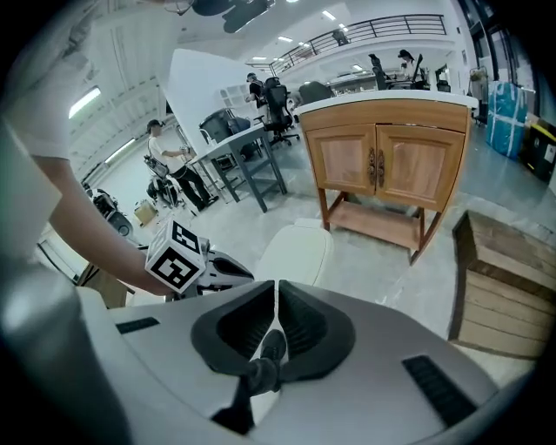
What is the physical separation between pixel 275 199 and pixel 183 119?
247.5 cm

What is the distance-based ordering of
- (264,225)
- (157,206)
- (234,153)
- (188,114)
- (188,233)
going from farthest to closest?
(157,206), (188,114), (264,225), (234,153), (188,233)

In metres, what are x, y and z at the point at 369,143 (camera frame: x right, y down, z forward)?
(0.305, -0.262, 0.343)

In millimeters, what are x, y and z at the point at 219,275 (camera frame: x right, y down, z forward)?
(-99, 91, 206)

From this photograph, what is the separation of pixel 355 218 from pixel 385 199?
33.3cm

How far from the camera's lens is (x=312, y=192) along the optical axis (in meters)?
1.241

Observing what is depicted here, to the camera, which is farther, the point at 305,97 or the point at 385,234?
the point at 305,97

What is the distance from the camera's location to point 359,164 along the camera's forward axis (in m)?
0.418

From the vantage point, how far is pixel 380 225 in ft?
2.122

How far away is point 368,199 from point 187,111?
10.955ft

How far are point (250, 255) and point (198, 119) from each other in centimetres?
294.5

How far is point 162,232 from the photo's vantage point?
0.159 meters

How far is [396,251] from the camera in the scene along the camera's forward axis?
24.62 inches

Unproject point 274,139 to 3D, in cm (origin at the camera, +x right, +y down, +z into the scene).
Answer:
(-6.7, -156.9, 223.8)

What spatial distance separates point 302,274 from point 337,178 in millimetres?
429

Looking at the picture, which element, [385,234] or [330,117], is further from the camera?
[385,234]

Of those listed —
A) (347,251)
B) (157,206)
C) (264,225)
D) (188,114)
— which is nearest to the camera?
(347,251)

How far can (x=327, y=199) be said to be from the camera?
1159 mm

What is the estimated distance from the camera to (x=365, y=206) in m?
0.775

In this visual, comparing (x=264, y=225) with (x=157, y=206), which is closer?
(x=264, y=225)

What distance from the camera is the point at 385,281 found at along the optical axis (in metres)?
0.555

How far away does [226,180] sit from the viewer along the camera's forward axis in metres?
1.581

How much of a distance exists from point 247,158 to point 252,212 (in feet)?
4.714
